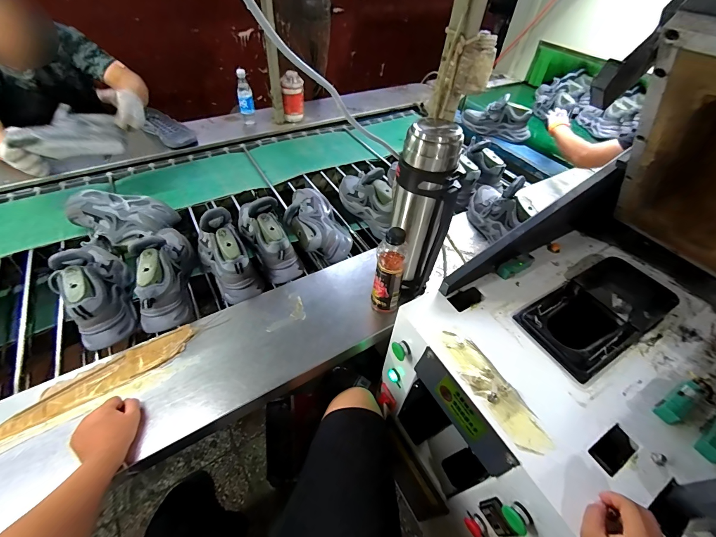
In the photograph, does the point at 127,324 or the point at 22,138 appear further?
the point at 22,138

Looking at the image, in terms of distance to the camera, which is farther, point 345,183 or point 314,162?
point 314,162

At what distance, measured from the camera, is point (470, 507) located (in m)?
0.622

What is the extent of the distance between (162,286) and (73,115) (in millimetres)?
675

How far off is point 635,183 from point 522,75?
5.892ft

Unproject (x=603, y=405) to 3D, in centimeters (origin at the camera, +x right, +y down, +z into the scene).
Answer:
(38.7, 21.5, 49.3)

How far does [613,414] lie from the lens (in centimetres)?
48.6

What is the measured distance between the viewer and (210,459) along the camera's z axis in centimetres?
113.3

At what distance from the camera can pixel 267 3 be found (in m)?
1.069

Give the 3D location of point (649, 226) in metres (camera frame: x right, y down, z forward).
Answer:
(0.604, -0.087, 0.649)

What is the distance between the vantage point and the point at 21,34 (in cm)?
110.1

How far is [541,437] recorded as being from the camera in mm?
458

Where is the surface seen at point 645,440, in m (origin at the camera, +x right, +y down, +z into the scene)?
(0.422, 0.253, 0.460)

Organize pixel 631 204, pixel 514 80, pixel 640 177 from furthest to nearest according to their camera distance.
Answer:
pixel 514 80
pixel 631 204
pixel 640 177

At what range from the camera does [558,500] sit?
0.407 meters

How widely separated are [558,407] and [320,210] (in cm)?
73.4

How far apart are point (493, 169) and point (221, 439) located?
1.402m

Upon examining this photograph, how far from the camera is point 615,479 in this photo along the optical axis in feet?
1.397

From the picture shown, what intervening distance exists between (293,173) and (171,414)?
36.28 inches

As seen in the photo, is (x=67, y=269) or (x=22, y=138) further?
(x=22, y=138)

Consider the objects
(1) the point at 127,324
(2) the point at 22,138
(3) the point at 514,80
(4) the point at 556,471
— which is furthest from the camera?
(3) the point at 514,80

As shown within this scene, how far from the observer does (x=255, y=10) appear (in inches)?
12.85

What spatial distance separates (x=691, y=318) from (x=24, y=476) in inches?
48.25
